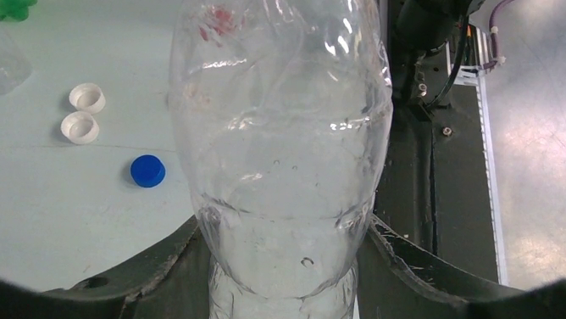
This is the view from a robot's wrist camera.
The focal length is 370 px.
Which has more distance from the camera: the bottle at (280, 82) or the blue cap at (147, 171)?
the blue cap
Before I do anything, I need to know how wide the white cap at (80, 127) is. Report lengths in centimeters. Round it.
3 cm
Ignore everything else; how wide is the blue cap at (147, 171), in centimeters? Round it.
3 cm
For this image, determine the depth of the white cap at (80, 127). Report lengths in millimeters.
362 mm
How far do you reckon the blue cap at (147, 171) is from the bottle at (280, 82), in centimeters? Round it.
30 cm
